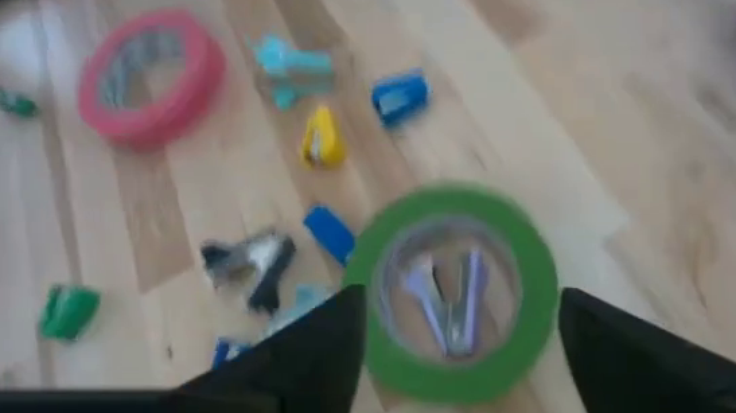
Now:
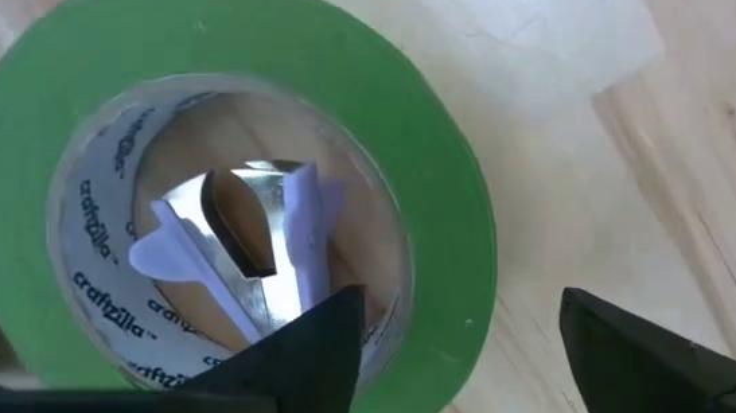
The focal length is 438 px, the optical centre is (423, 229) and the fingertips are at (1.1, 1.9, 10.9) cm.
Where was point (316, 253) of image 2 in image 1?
[477, 293]
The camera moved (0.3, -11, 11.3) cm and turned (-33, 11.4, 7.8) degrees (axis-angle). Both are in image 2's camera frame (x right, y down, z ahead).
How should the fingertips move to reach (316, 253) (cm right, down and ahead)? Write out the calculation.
Match in image 1: (477, 293)
Lens distortion: small
Without the rotation = (477, 293) rotated by (33, -11.4, -7.8) degrees = (378, 25)
Shift in y = 25 - 253 = -228 px
Pixels from centre = 25 - 229 = -204 px
Depth = (focal length · move down - pixels from centre · move ahead) / shift = (438 · (-11) - (-204) · 11.3) / (-228) = (-4818 - (-2305.2)) / (-228) = -2512.8 / (-228) = 11.0 cm
Right of the camera = (x - centre x) · depth / focal length = (316 - 423) · 11.0 / 438 = -2.7 cm
Down from the camera = (y - centre y) · depth / focal length = (253 - 229) · 11.0 / 438 = 0.6 cm
Offset = (right, down, depth) - fingertips = (-2.7, 0.6, 11.0) - (1.1, 1.9, 10.9) = (-3.8, -1.3, 0.1) cm
If I closed now, would that point be between the fingertips? maybe
